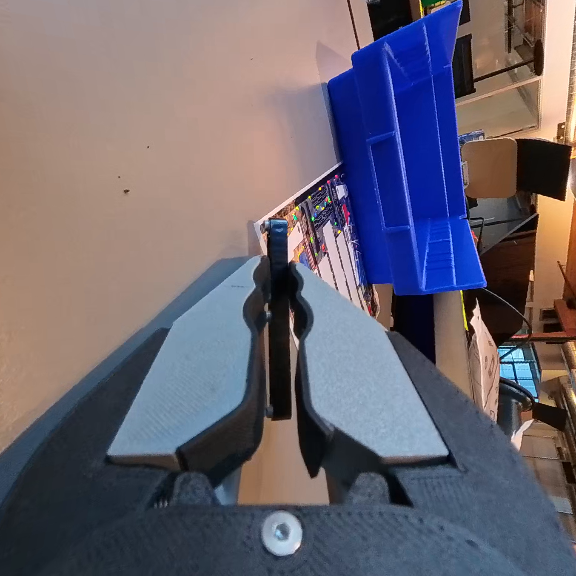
Estimate depth: the point at <276, 230>. Answer in cm.
Answer: about 14 cm
What is the depth value of the point at <453, 501>, in cm?
Answer: about 6 cm
Who is nearer to the camera, the point at <182, 334> or the point at <567, 339>?
Answer: the point at <182, 334>
What distance is the point at <470, 422> from the camera at, in cm?
Answer: about 7 cm
